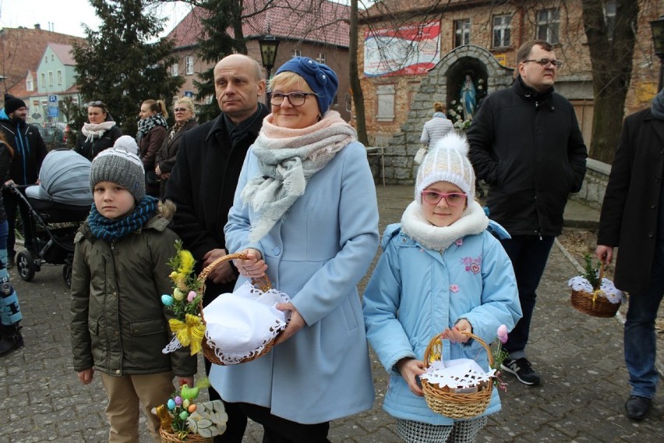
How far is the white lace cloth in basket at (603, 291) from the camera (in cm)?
368.6
